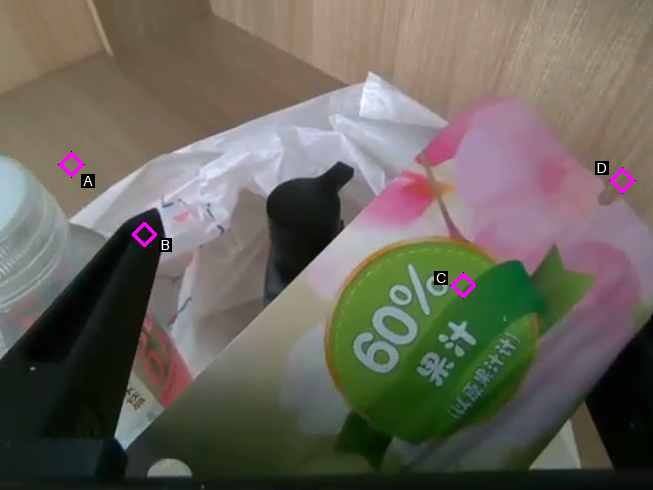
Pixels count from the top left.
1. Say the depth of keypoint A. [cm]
The z-distance from the camera to keypoint A is 35.6 cm.
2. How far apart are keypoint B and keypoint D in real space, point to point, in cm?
A string stretched from keypoint B to keypoint D would measure 32.9 cm.
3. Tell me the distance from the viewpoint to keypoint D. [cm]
The distance from the camera to keypoint D is 31.6 cm.
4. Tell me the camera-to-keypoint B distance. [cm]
The depth of keypoint B is 10.4 cm.
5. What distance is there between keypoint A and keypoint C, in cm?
As the crow flies, keypoint A to keypoint C is 37.6 cm.
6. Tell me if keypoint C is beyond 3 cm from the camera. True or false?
True
